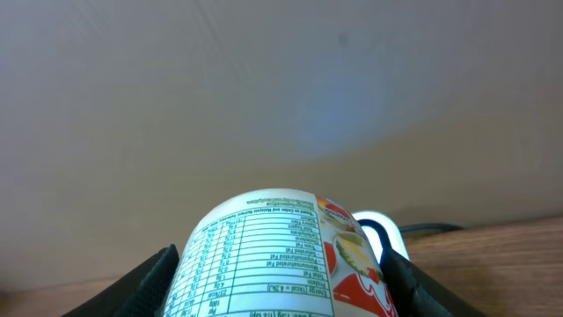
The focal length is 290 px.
State how much farther from the camera the surface at (x=144, y=186) is than the surface at (x=251, y=104).
88 mm
State how much farther from the camera the surface at (x=58, y=300) is than the surface at (x=343, y=210).
420 mm
State how much farther from the camera the surface at (x=559, y=212) is than the surface at (x=412, y=271).
160 mm
